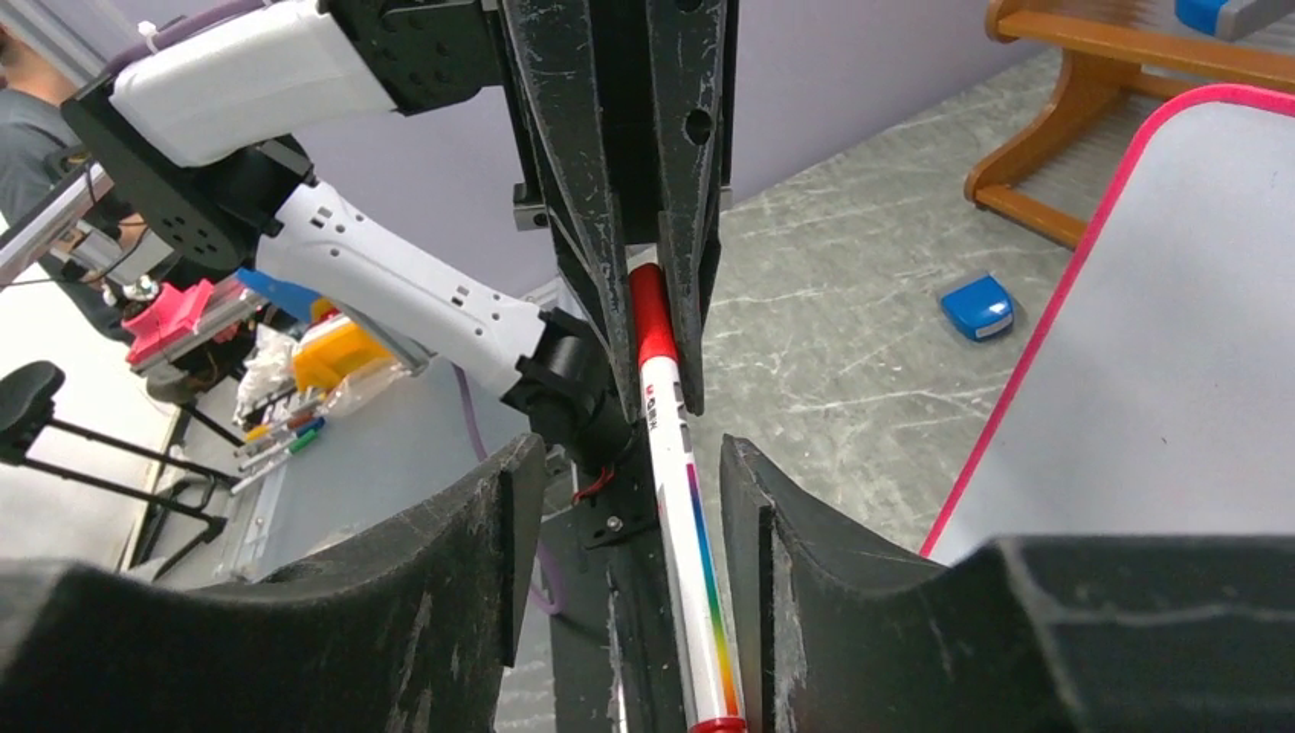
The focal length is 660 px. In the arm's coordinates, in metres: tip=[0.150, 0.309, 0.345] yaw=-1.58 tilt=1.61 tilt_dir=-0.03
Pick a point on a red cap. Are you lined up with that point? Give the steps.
Red cap: pixel (645, 278)
Spot straight below the gripper: (652, 468)
Offset right in the image ≈ -0.001 m
Offset up in the image ≈ 0.064 m
Image right, in the arm's axes = (cos(yaw), sin(yaw)) = (cos(-1.58), sin(-1.58)) = (-0.009, -1.000)
Image up, in the arm's axes = (-sin(yaw), cos(yaw)) = (1.000, -0.009)
Move = offset right × image right + offset up × image up = -0.001 × (-0.009, -1.000) + 0.064 × (1.000, -0.009) = (0.064, 0.000) m
New position = tip + move = (0.150, 0.309) + (0.064, 0.000) = (0.214, 0.309) m
Distance to move = √(0.064² + 0.000²) = 0.064 m
Lined up (within 0.02 m)? 0.064 ≥ 0.02, so no
